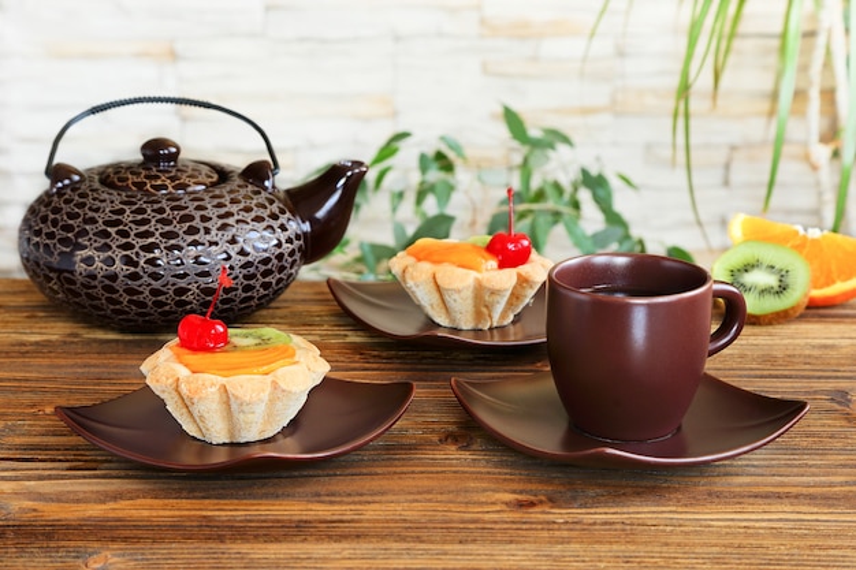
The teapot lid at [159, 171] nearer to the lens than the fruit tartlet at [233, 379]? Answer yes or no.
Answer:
no
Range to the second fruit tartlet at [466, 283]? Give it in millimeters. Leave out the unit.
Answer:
831
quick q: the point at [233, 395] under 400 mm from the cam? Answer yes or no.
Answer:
no
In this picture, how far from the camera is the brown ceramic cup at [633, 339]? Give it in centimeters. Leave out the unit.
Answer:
67.1
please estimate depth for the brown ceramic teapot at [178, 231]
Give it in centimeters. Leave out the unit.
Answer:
82.8
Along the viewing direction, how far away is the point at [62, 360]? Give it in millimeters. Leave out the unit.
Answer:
820
